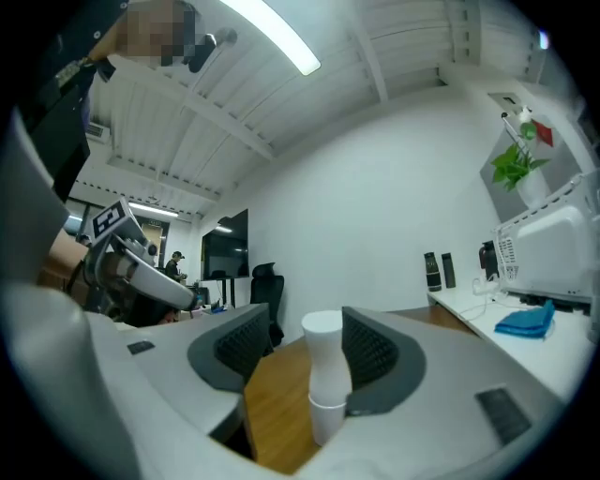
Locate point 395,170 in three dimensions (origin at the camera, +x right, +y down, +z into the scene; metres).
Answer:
(0.768, -0.554, 0.963)

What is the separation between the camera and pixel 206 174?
6.992 ft

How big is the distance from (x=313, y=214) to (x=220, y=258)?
117.3 centimetres

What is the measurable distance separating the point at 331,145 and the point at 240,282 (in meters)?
2.00

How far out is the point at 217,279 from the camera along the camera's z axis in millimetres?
1489

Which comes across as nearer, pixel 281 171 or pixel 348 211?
pixel 348 211

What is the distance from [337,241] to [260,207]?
1165 millimetres

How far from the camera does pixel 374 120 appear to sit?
1.11 m

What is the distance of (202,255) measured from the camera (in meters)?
1.81

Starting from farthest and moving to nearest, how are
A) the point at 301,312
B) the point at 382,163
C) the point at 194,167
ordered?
the point at 194,167 → the point at 301,312 → the point at 382,163

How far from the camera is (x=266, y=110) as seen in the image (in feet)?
4.30

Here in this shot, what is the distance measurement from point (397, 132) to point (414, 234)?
96.3cm

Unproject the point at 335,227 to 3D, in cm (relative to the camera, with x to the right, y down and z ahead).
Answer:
(29.4, -9.2, 119.0)

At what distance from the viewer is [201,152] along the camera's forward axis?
1681mm

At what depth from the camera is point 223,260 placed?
1.48 meters

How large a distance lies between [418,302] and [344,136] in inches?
64.84

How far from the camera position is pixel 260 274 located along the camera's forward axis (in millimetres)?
1451

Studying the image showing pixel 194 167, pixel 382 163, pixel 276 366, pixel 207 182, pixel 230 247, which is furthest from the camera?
pixel 207 182

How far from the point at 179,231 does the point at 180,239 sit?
23.3 cm

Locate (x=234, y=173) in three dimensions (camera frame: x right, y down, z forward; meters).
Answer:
(-1.167, -1.135, 2.241)

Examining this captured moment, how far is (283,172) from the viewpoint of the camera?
5.547ft

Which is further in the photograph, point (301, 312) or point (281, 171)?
point (281, 171)

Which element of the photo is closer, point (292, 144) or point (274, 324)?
point (274, 324)
